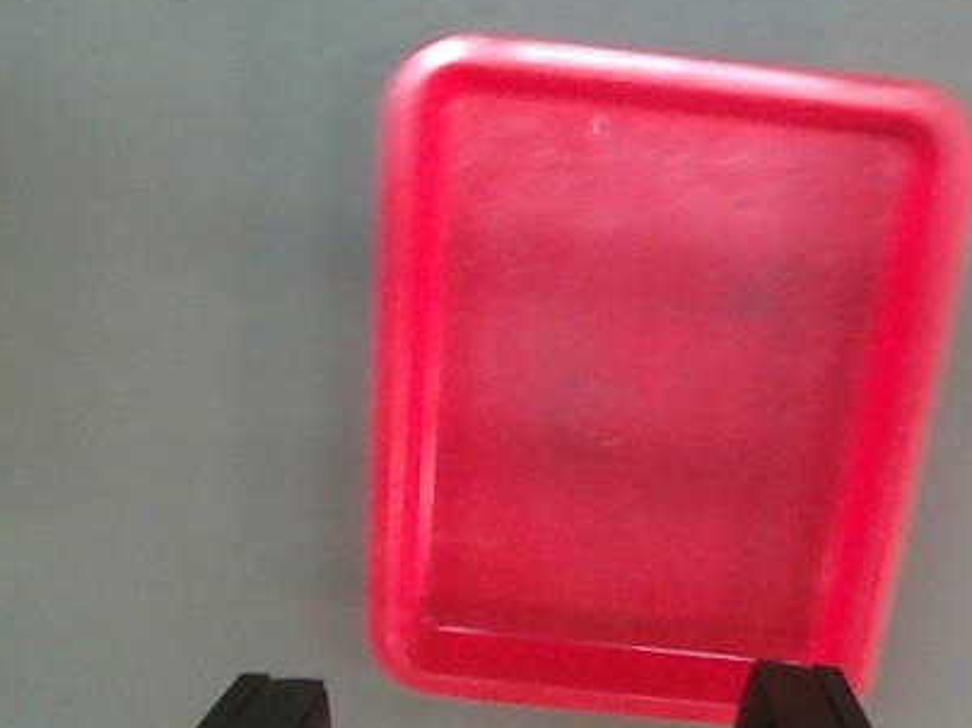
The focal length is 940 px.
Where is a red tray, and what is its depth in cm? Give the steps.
Pixel: (671, 273)
Endpoints: (621, 711), (689, 61)
Size in the image = √((689 − 621)² + (711 − 61)²) = 654 px
Physical size ≈ 32.9 cm
Distance from the camera = focal length × physical size / size in the image = 940 × 32.9 / 654 = 47.3 cm
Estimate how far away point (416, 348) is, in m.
0.457
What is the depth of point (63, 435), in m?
0.492
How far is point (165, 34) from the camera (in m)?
0.433
